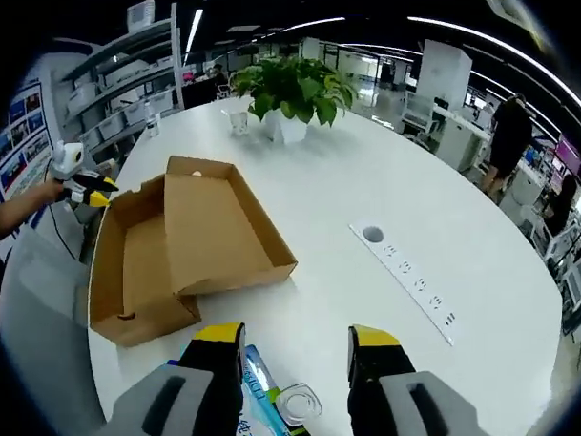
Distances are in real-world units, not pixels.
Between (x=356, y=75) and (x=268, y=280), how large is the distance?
649.9 cm

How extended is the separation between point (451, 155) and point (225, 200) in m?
2.98

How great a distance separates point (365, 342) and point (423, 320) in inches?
9.82

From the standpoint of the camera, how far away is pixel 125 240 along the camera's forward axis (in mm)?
341

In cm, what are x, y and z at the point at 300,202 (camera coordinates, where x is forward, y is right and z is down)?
(42.2, 2.2, -3.2)

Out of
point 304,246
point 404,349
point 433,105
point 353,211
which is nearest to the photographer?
point 404,349

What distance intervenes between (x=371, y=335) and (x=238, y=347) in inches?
2.52

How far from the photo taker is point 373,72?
431.8 cm

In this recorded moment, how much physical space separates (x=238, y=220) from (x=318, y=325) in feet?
0.72

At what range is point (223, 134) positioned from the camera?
28.84 inches

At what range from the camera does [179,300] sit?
192 millimetres

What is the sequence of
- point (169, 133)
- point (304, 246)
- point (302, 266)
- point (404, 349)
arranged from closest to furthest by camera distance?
point (404, 349) < point (302, 266) < point (304, 246) < point (169, 133)

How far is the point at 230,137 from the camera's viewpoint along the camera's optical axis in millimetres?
701

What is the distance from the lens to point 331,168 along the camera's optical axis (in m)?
0.53

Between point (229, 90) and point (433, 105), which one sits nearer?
point (433, 105)

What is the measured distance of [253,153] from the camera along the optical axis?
0.59 m

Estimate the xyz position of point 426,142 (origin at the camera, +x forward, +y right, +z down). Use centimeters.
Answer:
(243.1, 207.1, -120.1)

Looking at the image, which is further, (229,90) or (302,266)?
(229,90)

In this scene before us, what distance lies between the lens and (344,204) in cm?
41.8

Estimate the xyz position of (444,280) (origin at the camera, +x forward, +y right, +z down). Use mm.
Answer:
(277, 280, 108)

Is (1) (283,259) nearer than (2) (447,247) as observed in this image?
Yes

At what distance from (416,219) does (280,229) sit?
30.0 cm

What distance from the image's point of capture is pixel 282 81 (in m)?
0.46
